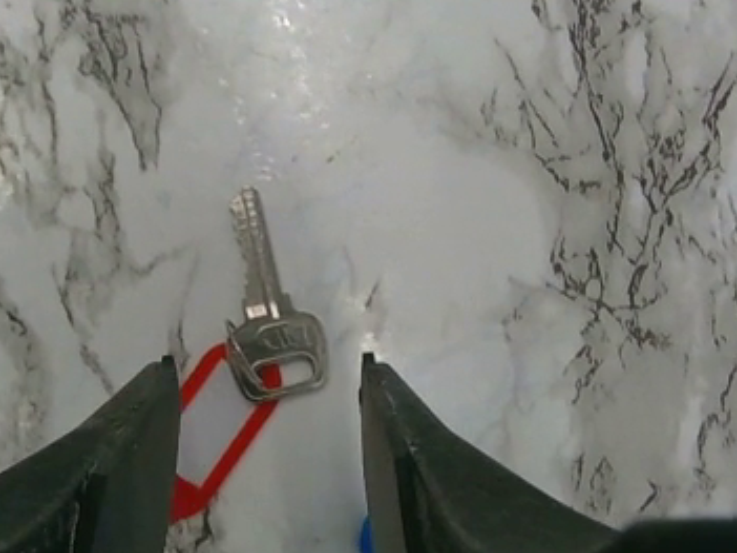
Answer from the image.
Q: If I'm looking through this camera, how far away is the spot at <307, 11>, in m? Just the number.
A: 0.21
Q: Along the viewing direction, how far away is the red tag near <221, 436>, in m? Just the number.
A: 0.20
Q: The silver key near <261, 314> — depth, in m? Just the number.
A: 0.20
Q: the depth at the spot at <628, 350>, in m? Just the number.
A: 0.22
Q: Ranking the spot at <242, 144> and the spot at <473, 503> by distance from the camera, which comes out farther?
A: spot at <242, 144>
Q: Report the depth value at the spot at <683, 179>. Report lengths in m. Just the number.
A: 0.22
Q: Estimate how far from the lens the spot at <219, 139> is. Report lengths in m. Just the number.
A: 0.21
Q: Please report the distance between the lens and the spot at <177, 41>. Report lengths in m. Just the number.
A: 0.21
